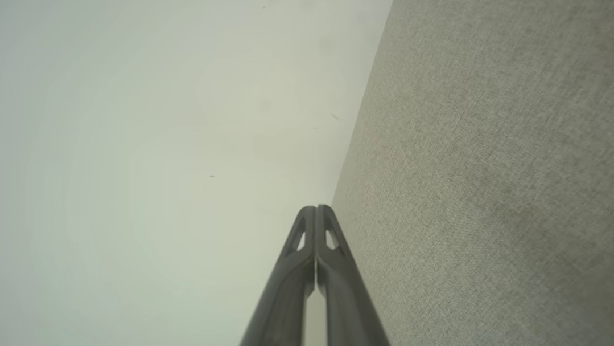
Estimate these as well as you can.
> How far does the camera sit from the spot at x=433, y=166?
Approximately 0.214 m
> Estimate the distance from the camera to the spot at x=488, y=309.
Approximately 0.137 m
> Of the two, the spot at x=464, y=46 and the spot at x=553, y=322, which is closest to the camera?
The spot at x=553, y=322
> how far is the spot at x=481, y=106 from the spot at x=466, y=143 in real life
Approximately 0.024 m
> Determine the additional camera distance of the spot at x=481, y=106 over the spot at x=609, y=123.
Approximately 0.074 m
